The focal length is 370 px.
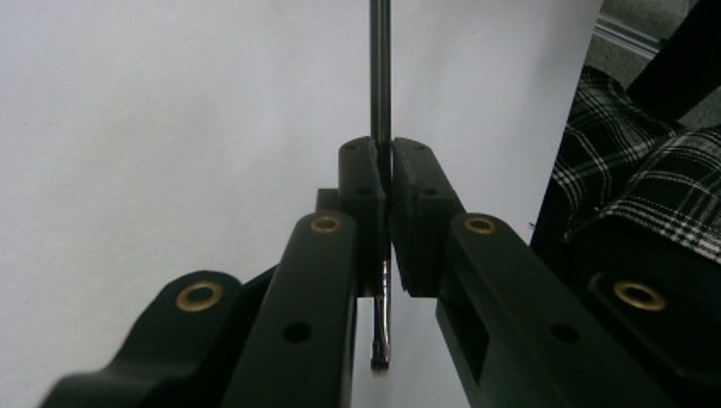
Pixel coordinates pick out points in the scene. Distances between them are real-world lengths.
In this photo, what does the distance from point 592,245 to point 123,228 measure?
0.243 metres

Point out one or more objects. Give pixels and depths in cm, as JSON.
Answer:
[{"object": "thin black brush", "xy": [380, 77], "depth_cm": 11.1}]

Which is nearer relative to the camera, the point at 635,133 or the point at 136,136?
the point at 136,136

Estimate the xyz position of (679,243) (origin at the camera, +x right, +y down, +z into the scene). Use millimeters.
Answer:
(160, 20, 183)

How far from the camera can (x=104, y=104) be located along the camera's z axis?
0.177 m

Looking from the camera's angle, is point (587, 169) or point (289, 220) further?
point (587, 169)

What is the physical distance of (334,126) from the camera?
186 mm

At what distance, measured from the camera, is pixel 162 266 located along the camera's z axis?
6.11 inches

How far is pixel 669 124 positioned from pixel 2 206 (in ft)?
1.345

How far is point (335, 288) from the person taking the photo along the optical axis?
0.063 m

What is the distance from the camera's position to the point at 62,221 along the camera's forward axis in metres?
0.157

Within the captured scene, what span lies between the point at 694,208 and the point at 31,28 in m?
0.351

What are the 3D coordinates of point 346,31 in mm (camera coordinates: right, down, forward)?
(-8, -97, 207)

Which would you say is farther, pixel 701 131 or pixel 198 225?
pixel 701 131

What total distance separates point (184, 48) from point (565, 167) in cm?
24.6

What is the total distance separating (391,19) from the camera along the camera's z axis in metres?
0.213

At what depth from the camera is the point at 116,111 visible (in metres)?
0.176

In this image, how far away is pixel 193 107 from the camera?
0.594 ft
